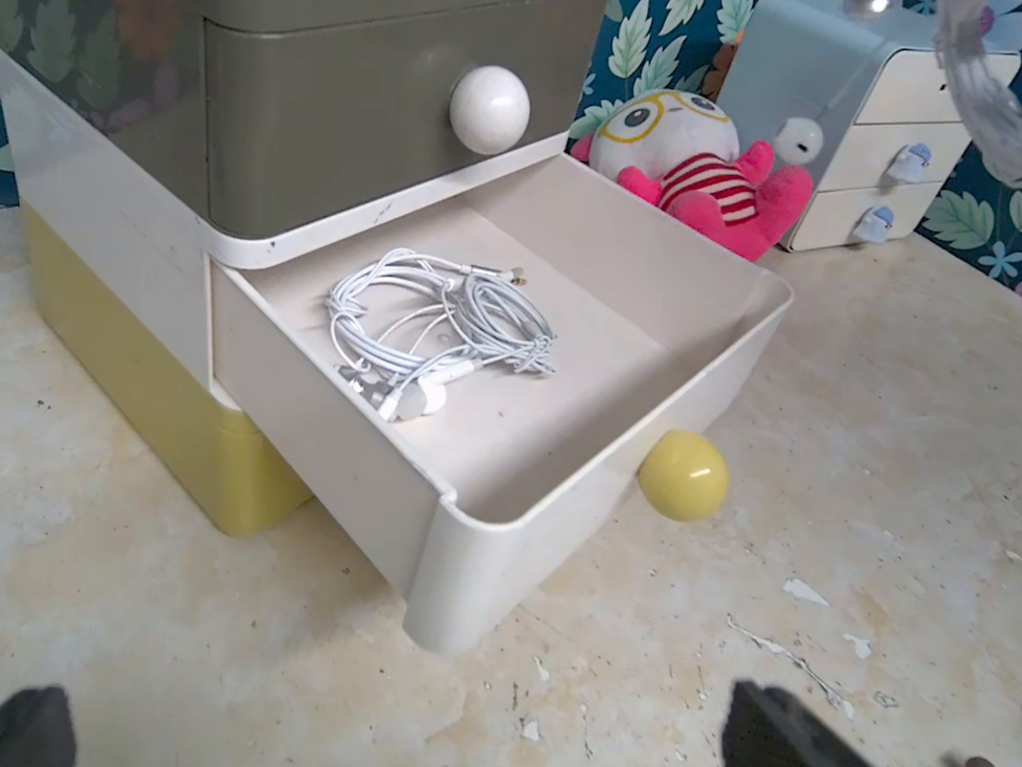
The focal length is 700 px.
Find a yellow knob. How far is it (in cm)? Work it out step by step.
Location: (686, 480)
Edge pixels: (659, 511), (713, 444)
Size in pixels = √((713 − 659)² + (511 − 444)²) = 86 px
Physical size ≈ 2.7 cm
Depth = focal length × physical size ÷ size in pixels = 700 × 2.7 ÷ 86 = 22.0 cm
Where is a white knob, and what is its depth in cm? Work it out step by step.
Location: (490, 100)
Edge pixels: (449, 110), (529, 110)
Size in pixels = 529 − 449 = 80 px
Physical size ≈ 2.8 cm
Depth = focal length × physical size ÷ size in pixels = 700 × 2.8 ÷ 80 = 24.5 cm
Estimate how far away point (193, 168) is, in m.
0.224
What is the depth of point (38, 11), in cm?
26.6
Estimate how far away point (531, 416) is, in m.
0.272
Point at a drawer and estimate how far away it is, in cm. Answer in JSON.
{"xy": [867, 148], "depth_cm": 55.2}
